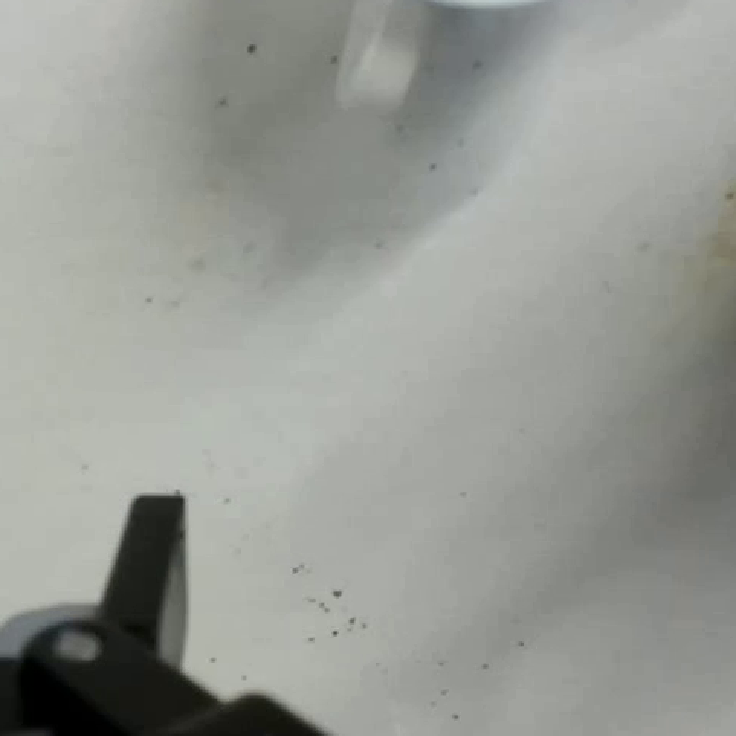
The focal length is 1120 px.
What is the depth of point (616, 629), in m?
0.27
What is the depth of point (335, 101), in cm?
21.0
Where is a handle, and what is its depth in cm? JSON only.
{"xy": [391, 12], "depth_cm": 20.3}
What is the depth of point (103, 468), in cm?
24.2
